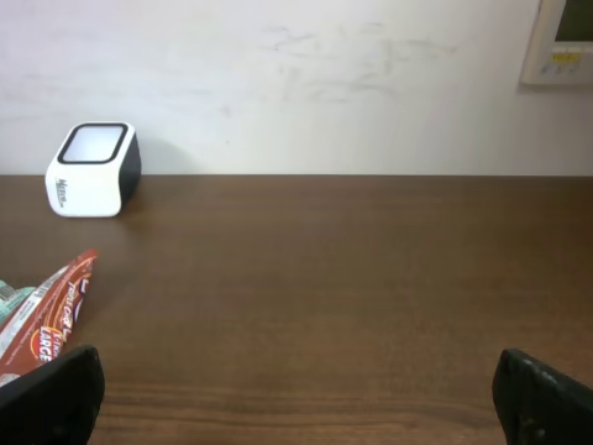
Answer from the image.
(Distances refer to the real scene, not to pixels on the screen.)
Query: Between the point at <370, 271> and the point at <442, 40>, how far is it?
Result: 0.346 meters
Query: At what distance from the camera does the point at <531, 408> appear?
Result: 0.080 meters
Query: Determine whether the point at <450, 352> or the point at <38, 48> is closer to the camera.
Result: the point at <450, 352>
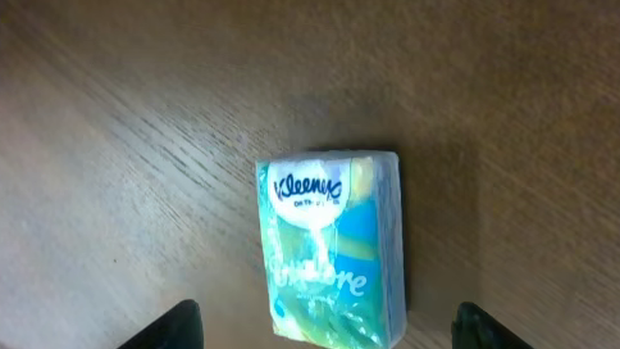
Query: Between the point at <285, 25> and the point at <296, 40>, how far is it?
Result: 0.009 meters
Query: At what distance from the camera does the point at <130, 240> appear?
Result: 0.261 meters
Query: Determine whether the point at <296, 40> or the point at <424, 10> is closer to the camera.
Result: the point at <424, 10>
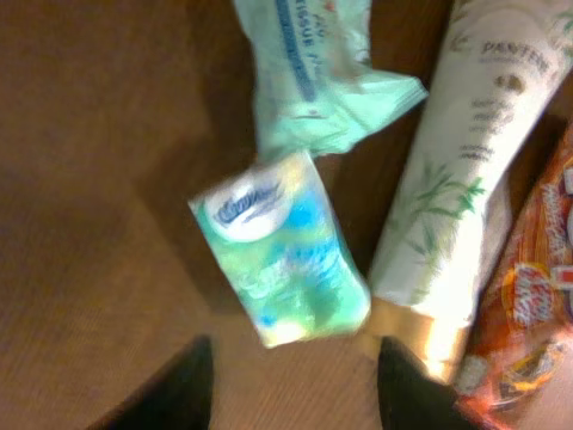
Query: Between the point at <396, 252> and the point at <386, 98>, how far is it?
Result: 0.068 meters
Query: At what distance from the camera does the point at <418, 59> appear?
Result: 0.203 meters
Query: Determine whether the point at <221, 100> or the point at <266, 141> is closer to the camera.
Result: the point at <266, 141>
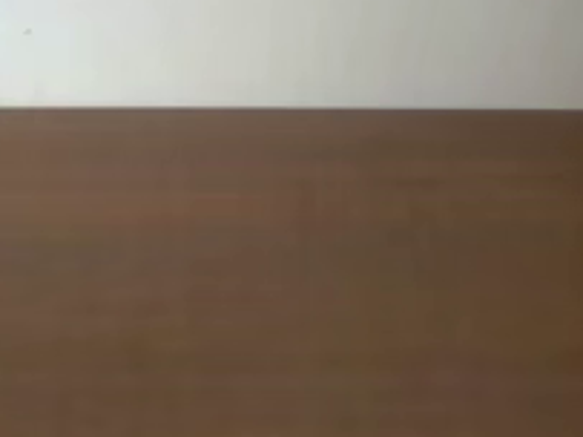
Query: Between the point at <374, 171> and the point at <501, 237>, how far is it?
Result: 0.093 meters
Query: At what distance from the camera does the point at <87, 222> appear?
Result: 0.487 meters
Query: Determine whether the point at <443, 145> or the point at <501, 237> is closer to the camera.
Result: the point at <501, 237>
